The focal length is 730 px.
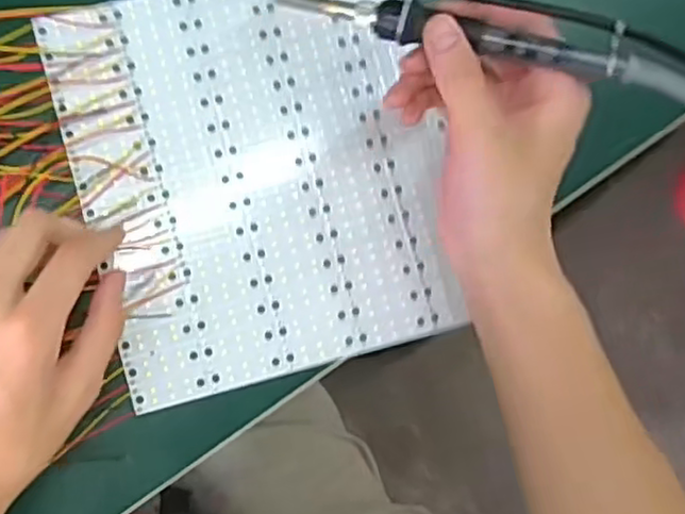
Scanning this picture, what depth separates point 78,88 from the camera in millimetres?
407

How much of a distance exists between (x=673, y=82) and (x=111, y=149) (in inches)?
11.08

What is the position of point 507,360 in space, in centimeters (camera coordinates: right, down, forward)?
(8.2, 5.6, 42.0)

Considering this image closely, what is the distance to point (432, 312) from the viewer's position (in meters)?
0.46

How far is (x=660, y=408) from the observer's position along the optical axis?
4.394ft

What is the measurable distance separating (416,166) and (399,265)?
0.202 feet

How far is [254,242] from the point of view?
432mm

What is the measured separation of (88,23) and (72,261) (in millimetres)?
181

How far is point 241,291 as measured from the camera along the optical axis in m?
0.43

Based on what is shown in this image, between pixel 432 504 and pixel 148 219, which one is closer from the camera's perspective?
pixel 148 219

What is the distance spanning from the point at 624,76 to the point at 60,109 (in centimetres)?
28.9

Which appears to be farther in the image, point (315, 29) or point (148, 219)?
point (315, 29)

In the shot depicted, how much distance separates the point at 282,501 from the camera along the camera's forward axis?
0.55 meters

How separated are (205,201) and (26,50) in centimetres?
13.7

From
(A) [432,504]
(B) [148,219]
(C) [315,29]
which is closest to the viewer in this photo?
(B) [148,219]

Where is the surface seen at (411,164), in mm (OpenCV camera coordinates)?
(35, -55, 467)

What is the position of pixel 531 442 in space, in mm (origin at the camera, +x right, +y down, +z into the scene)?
(96, 103, 431)

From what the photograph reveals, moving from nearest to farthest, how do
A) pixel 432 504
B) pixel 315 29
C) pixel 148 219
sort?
pixel 148 219
pixel 315 29
pixel 432 504

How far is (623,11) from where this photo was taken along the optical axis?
0.79 meters

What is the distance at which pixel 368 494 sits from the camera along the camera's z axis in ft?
1.86

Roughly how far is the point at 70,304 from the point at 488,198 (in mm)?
214

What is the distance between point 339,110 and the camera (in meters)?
0.46
